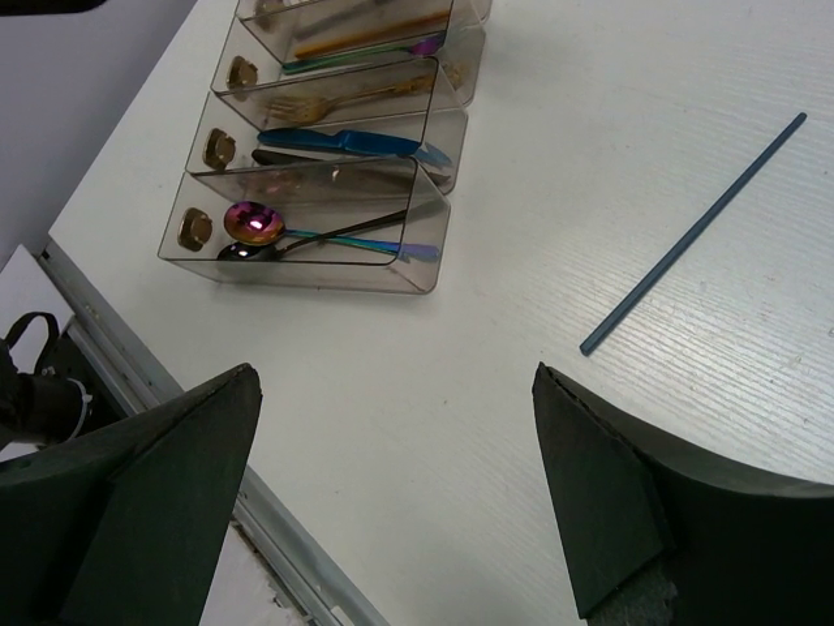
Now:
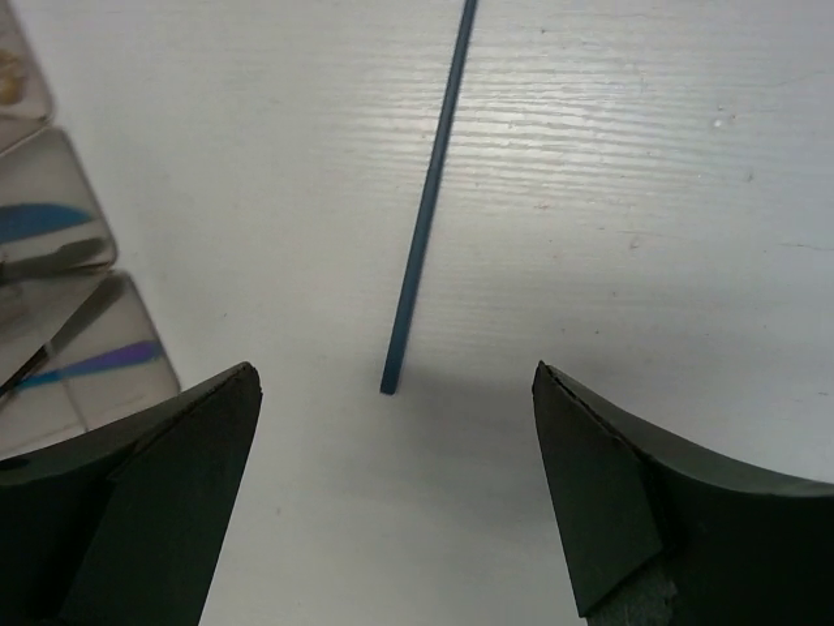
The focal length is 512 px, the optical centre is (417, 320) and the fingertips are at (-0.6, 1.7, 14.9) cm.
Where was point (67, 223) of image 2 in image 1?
[441, 163]
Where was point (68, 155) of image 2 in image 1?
[462, 128]
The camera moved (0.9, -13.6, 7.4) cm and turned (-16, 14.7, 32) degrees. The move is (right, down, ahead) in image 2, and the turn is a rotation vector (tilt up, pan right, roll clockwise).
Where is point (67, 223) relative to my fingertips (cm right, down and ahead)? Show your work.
In image 1: (441, 163)
Lens distortion: small
Without the rotation = (441, 163) rotated by (16, -14.7, -32) degrees = (159, 36)
Parallax in y = 36 − 223 = -187 px
Pixels from centre = 36 − 320 = -284 px
Depth = (focal length × move down − pixels from centre × move ahead) ÷ parallax = (512 × (-13.6) − (-284) × 7.4) ÷ (-187) = (-6963.2 − (-2101.6)) ÷ (-187) = -4861.6 ÷ (-187) = 26.0 cm
Right of the camera ≈ -18.0 cm
Down from the camera ≈ -5.0 cm
Offset = (right, down, depth) − fingertips = (-18.0, -5.0, 26.0) − (-0.6, 1.7, 14.9) = (-17.4, -6.7, 11.1) cm
Between the fingers? no
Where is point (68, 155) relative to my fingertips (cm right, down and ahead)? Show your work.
In image 1: (462, 128)
Lens distortion: small
Without the rotation = (462, 128) rotated by (16, -14.7, -32) degrees = (154, -18)
Parallax in y = -18 − 155 = -173 px
Pixels from centre = -18 − 320 = -338 px
Depth = (focal length × move down − pixels from centre × move ahead) ÷ parallax = (512 × (-13.6) − (-338) × 7.4) ÷ (-173) = (-6963.2 − (-2501.2)) ÷ (-173) = -4462 ÷ (-173) = 25.8 cm
Right of the camera ≈ -17.9 cm
Down from the camera ≈ -8.4 cm
Offset = (right, down, depth) − fingertips = (-17.9, -8.4, 25.8) − (-0.6, 1.7, 14.9) = (-17.3, -10.1, 10.9) cm
Between the fingers? no
